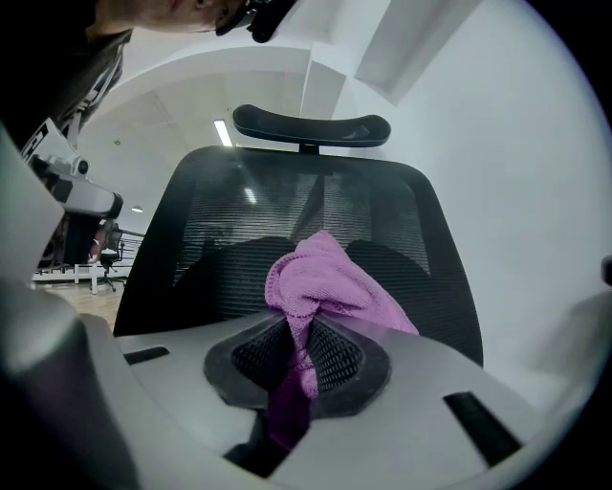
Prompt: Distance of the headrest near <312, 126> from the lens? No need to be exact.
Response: 27 centimeters.

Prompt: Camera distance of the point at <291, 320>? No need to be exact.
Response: 9 centimeters.

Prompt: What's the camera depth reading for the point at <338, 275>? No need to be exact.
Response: 10 centimeters.

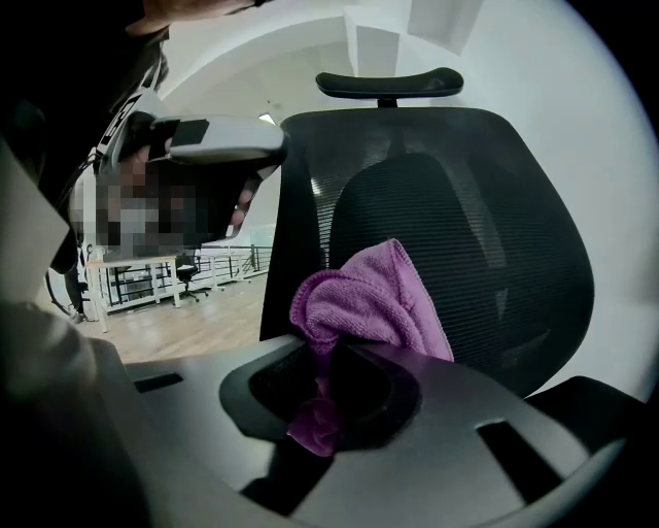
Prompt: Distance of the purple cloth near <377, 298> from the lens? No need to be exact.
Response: 9 centimeters.

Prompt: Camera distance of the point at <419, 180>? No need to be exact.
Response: 15 centimeters.

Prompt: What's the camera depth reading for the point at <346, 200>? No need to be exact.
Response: 17 centimeters.

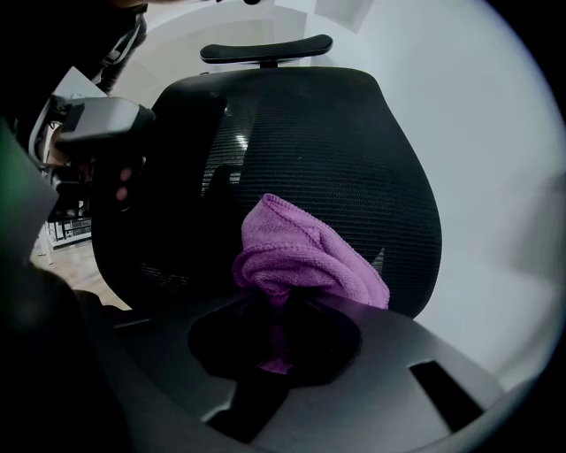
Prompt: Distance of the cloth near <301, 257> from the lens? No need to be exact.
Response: 8 centimeters.

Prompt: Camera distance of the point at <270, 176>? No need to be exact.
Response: 12 centimeters.

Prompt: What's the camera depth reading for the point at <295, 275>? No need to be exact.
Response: 8 centimeters.

